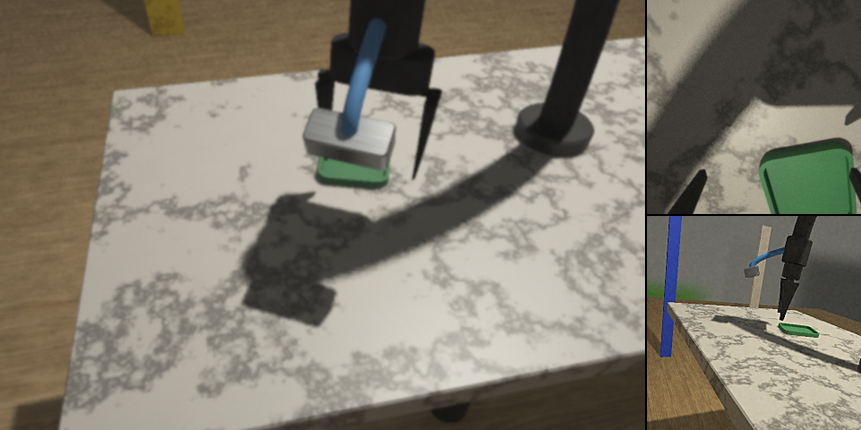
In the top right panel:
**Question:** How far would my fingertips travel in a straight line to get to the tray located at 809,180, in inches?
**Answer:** roughly 2.6 in

